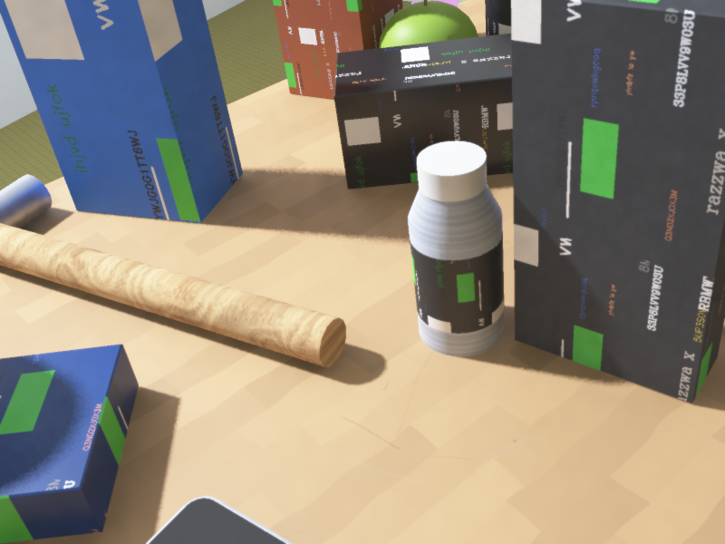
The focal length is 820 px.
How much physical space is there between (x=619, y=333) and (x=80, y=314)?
11.42 inches

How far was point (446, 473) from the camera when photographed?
1.123ft

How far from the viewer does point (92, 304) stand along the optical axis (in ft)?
1.534

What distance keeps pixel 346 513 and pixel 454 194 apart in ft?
0.458

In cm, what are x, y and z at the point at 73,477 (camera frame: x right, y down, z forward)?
(-11.5, 8.2, 32.6)

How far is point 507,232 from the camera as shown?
47.6 centimetres

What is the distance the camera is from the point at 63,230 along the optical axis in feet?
1.760

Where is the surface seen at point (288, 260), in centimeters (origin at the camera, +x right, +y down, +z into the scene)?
(-4.3, -0.7, 47.9)

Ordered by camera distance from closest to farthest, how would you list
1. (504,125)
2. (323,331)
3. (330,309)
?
1. (323,331)
2. (330,309)
3. (504,125)

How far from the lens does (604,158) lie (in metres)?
0.315

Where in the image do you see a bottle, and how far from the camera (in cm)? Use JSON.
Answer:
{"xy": [457, 251], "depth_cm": 36.0}

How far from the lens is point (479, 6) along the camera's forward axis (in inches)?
30.48

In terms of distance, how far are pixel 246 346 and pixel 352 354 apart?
0.184 ft

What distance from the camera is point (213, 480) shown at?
0.354 m

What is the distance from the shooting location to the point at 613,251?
13.24 inches

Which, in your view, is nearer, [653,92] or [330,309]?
[653,92]

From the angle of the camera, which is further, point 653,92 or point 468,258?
point 468,258

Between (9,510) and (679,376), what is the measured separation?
0.926ft
